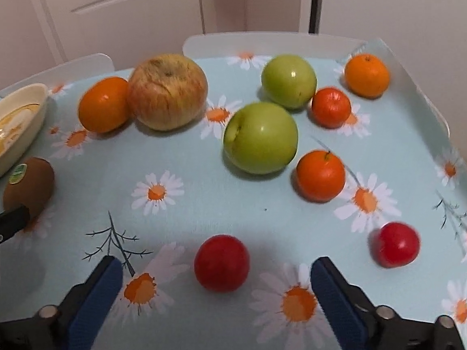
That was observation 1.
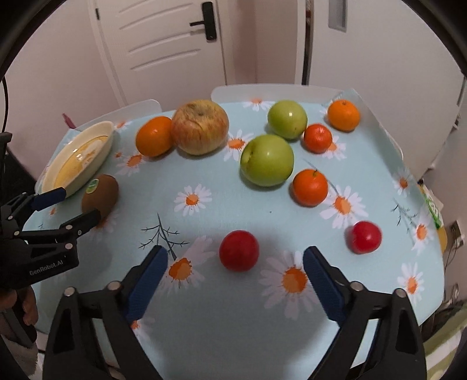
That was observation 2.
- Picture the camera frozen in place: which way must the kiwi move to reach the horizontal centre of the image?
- Right.
